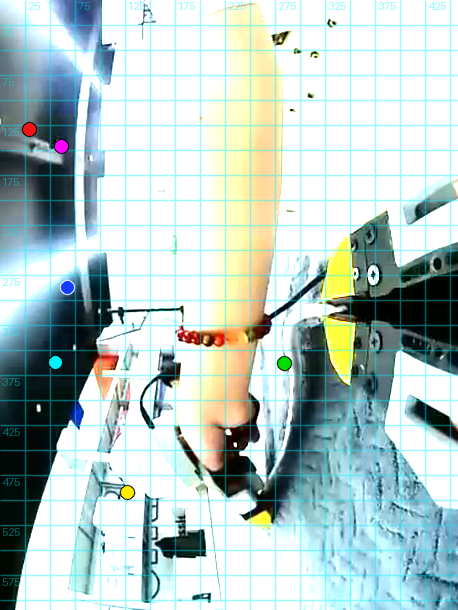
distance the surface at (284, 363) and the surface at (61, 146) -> Approx. 4.79 meters.
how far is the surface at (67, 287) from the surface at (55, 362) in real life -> Approx. 1.28 meters.
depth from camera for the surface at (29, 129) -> Approx. 2.19 meters.
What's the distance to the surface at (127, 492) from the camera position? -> Approx. 2.35 meters.
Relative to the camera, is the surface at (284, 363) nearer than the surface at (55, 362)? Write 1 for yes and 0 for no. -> 1
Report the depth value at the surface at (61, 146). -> Approx. 3.20 meters.
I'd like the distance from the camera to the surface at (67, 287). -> Approx. 3.80 meters.
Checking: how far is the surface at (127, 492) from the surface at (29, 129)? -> Approx. 4.61 meters.
